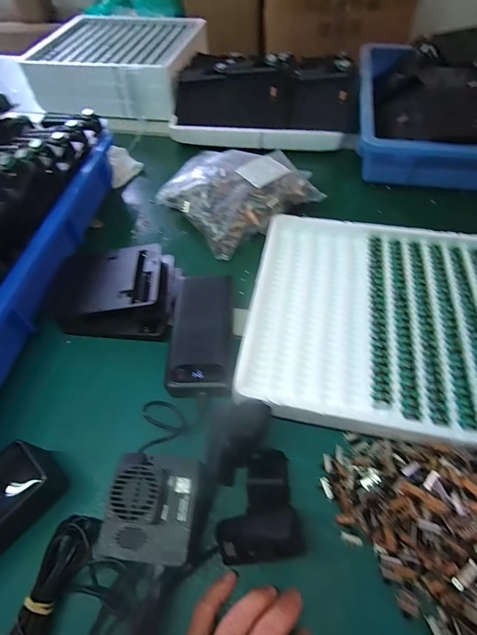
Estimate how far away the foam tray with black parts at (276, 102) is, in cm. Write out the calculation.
Edges: (175, 100), (358, 105)
Physical size: about 34.6 cm
Size in the image = sqrt((358 - 175)^2 + (105 - 100)^2) = 183 px
Focal length: about 330 px
Depth = focal length * physical size / size in the image = 330 * 34.6 / 183 = 62.4 cm
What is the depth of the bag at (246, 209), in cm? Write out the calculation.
Edges: (156, 201), (325, 196)
Physical size: about 26.6 cm
Size in the image = sqrt((325 - 156)^2 + (201 - 196)^2) = 169 px
Depth = focal length * physical size / size in the image = 330 * 26.6 / 169 = 51.9 cm
